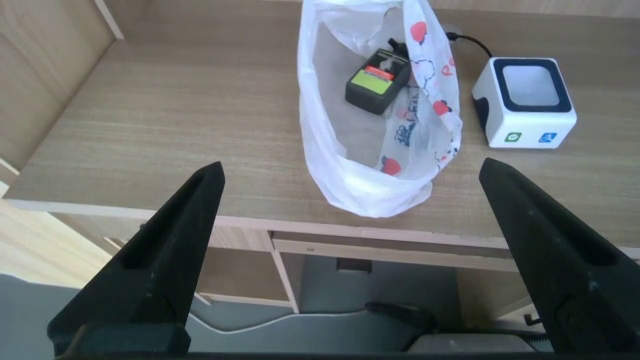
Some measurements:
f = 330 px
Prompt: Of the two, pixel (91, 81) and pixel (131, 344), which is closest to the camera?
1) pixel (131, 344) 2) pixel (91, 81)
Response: 1

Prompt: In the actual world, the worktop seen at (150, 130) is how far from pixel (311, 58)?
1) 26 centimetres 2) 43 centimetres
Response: 1

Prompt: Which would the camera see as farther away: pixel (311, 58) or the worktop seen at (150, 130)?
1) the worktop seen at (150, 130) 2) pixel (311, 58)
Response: 1

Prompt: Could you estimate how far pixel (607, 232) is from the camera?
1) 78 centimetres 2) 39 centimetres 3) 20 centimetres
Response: 2

